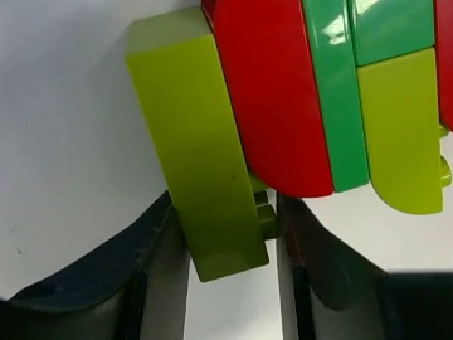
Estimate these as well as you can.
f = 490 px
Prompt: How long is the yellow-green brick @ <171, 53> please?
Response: 67 mm.

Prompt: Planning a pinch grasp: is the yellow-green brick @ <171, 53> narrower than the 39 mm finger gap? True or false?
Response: True.

